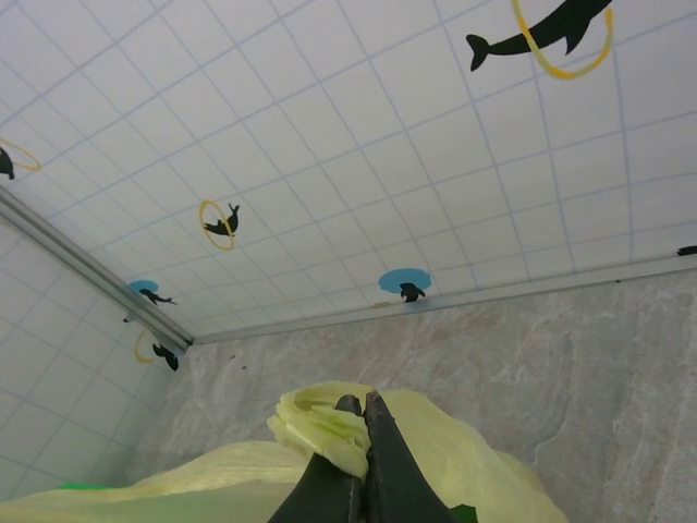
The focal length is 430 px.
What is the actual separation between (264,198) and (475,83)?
0.330 meters

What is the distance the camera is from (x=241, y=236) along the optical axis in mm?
698

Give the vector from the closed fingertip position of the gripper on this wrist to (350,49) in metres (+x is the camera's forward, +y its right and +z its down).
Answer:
(0.349, -0.005, -0.257)

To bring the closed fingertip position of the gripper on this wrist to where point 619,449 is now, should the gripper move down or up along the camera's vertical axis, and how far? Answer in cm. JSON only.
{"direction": "down", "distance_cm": 15.3}

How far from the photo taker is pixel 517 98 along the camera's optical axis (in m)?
0.445

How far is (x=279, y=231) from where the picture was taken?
0.671m

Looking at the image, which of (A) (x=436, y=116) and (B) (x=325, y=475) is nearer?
(B) (x=325, y=475)

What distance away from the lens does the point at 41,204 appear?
0.738 m

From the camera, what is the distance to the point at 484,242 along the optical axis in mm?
601

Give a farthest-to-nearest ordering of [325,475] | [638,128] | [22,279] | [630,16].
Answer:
1. [22,279]
2. [638,128]
3. [630,16]
4. [325,475]

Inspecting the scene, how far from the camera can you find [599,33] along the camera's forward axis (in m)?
0.386

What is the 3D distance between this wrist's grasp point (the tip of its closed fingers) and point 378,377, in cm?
55.2

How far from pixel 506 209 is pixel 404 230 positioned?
143 mm

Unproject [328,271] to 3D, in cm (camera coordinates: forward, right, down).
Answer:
(71.9, -4.1, 1.6)

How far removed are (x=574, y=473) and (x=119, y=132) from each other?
69.5 cm

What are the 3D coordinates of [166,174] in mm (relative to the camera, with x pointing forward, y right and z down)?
(629, -277, -129)

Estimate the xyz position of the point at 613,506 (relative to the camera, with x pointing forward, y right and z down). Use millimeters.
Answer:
(395, 245, 229)

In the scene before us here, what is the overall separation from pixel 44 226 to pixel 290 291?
1.509 feet

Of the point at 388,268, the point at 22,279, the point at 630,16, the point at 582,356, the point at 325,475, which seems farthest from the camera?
the point at 22,279

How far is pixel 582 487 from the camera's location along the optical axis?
1.364ft

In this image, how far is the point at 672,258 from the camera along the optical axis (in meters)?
0.537

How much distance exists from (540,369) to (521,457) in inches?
4.24

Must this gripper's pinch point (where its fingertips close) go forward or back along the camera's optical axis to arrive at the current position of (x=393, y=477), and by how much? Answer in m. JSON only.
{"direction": "back", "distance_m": 0.035}

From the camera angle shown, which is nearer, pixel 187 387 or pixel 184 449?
pixel 184 449

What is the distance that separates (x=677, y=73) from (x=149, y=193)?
68.2cm

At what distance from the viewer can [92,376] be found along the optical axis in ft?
2.654
